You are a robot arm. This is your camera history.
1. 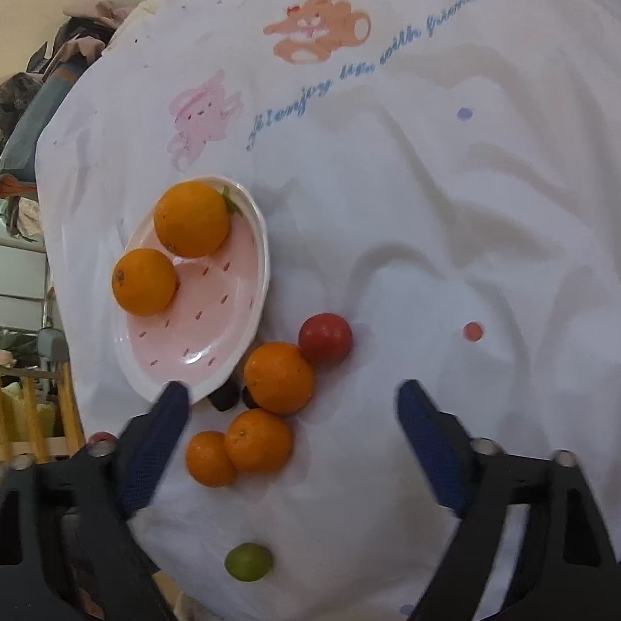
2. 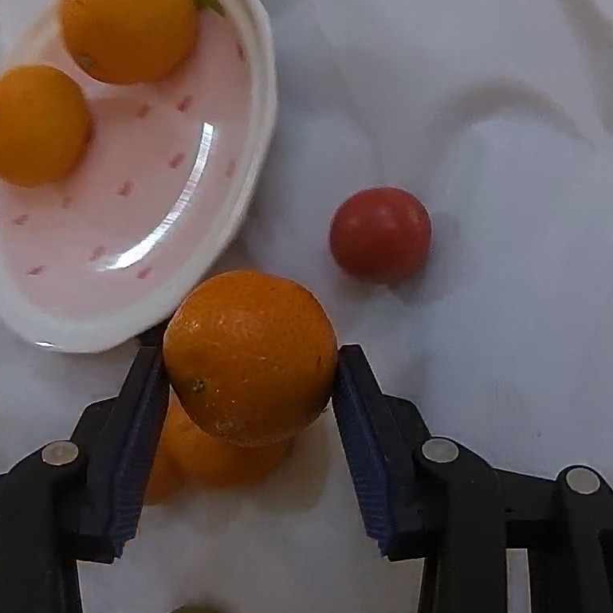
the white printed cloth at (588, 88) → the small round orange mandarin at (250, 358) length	12.6 centimeters
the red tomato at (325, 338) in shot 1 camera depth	16.6 centimeters
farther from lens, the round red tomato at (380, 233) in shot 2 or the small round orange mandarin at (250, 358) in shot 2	the round red tomato
